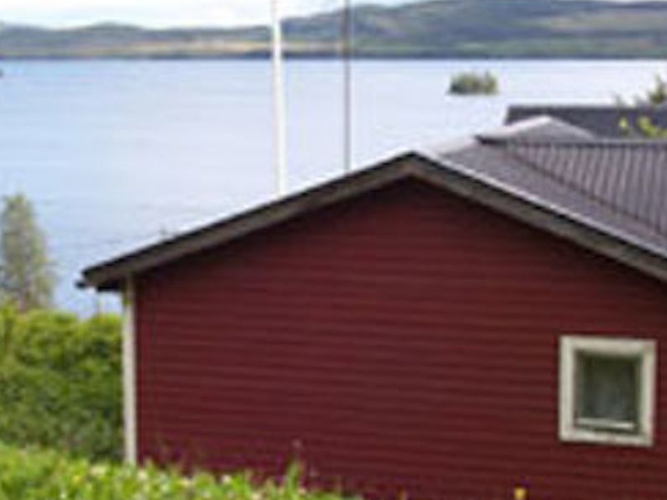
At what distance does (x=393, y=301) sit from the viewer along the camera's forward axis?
12.6 m

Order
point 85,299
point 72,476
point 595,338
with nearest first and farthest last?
point 72,476
point 595,338
point 85,299

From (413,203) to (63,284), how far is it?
228 feet

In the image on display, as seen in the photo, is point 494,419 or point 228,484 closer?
point 228,484

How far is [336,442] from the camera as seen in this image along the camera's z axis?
12818 millimetres

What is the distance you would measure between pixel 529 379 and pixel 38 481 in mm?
6431

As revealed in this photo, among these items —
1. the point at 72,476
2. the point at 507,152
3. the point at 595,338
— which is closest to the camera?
the point at 72,476

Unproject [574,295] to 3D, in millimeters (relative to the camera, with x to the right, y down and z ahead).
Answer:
(2157, 407, 12005)

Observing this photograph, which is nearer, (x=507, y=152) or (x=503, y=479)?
(x=503, y=479)

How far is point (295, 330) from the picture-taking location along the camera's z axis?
508 inches

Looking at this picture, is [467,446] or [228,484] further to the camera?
[467,446]

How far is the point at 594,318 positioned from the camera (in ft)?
39.2

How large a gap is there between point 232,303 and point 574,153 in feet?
13.2

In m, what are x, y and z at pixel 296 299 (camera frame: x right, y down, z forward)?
(-0.35, 0.47, 12.89)

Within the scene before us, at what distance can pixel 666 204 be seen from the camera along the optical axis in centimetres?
1298

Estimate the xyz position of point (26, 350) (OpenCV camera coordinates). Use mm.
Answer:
(-4027, 1322, 18006)

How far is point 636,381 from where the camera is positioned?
39.1 feet

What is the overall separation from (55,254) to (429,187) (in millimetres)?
66729

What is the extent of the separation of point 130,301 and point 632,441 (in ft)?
16.5

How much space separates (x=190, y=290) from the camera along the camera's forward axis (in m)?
13.2

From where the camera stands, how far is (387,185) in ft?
40.8

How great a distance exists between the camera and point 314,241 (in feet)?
42.0

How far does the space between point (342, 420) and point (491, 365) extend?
1553 mm
